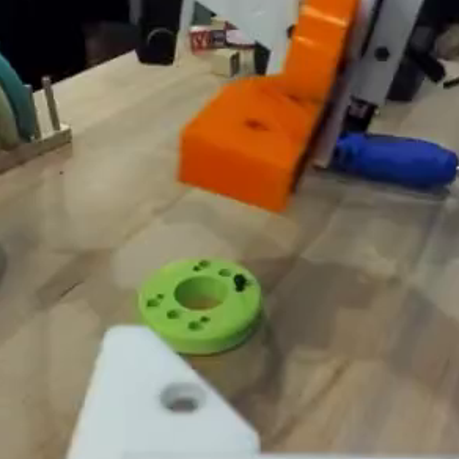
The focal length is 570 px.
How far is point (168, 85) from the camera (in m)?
0.81
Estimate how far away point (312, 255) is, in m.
0.49
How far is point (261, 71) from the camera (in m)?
0.83
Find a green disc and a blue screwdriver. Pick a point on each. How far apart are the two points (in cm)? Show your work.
Green disc: at (200, 296), depth ≈ 42.7 cm
Blue screwdriver: at (409, 162), depth ≈ 56.4 cm
Gap in the image plane ≈ 22.8 cm
Depth gap = 56.4 - 42.7 = 13.7 cm
Distance = sqrt(gap in the image plane^2 + depth gap^2) = sqrt(22.8^2 + 13.7^2) = 26.6 cm
